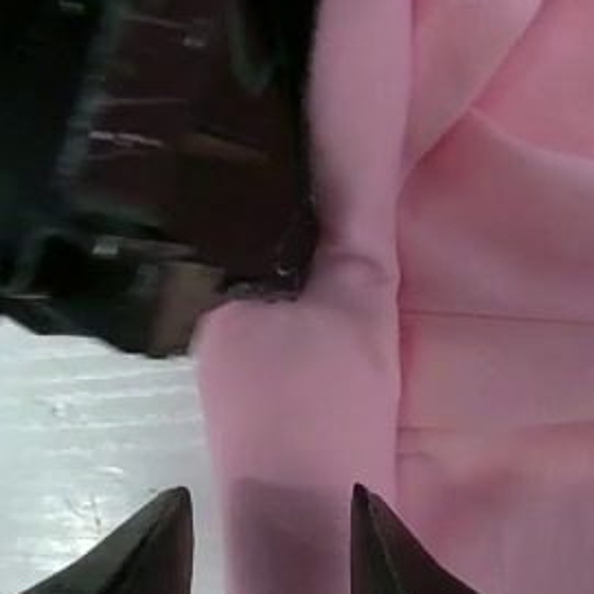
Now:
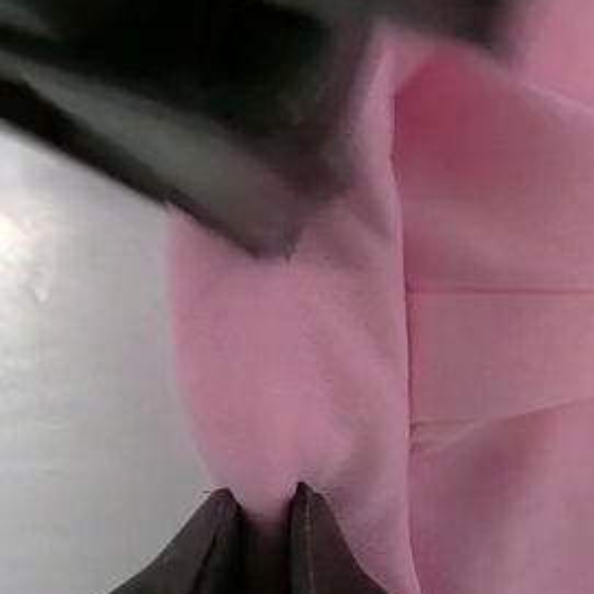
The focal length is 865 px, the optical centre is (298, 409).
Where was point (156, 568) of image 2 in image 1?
on the gripper
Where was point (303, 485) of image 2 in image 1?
moved
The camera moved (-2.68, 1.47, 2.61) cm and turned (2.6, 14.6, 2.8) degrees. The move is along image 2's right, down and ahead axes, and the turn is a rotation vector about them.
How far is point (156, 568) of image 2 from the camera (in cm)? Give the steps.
Same point in image 1: it moves with the camera, so can't triangulate
Estimated depth ≈ 10.7 cm
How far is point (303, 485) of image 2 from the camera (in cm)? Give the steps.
Same point in image 1: it moved, so can't triangulate
Estimated depth ≈ 14.5 cm
